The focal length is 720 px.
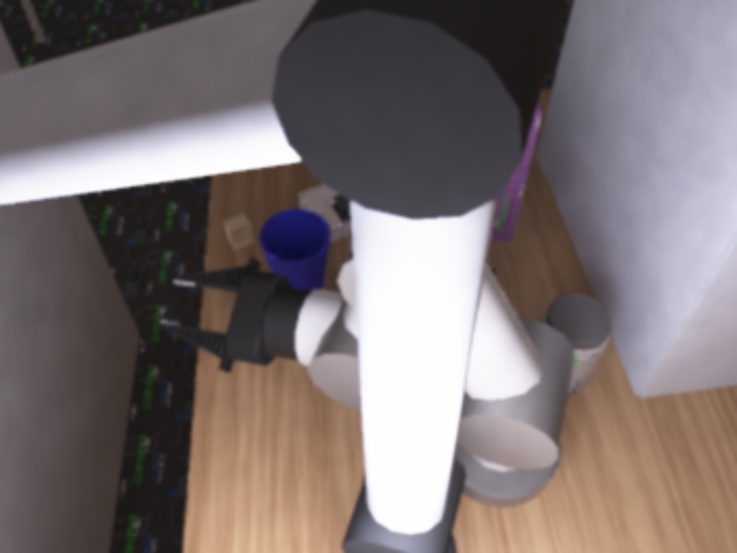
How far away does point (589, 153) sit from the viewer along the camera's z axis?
36.74 inches

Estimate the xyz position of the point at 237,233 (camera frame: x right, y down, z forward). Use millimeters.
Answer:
(-178, -60, 995)

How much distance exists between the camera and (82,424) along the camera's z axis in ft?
4.386

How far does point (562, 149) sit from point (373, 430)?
26.83 inches

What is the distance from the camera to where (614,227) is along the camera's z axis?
884 millimetres

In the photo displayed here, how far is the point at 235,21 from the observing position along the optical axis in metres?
0.279

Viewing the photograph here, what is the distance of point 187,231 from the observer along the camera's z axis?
1.948 m

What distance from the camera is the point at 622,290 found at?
2.893 ft

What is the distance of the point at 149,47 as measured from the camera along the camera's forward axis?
11.92 inches

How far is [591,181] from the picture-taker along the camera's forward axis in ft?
3.074

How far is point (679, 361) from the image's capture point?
0.815 m

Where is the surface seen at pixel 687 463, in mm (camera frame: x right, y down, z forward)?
(367, 214, 828)

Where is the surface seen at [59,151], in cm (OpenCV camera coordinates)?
(-14.3, -5.8, 34.0)
